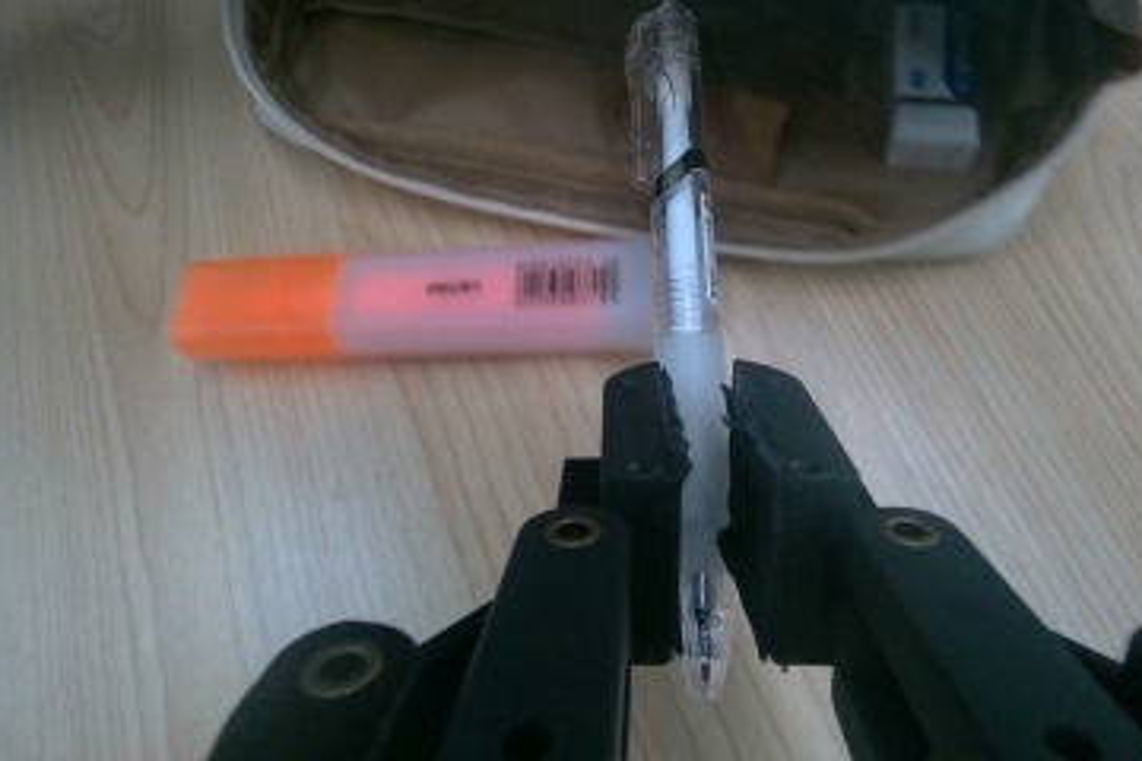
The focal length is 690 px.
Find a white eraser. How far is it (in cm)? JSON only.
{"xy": [934, 128], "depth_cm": 15.0}
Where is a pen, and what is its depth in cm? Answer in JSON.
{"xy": [664, 39], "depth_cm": 12.6}
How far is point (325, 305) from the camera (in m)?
0.156
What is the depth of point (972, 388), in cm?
14.7
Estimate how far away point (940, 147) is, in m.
0.151
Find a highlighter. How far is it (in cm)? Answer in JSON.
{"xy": [528, 299], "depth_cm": 15.1}
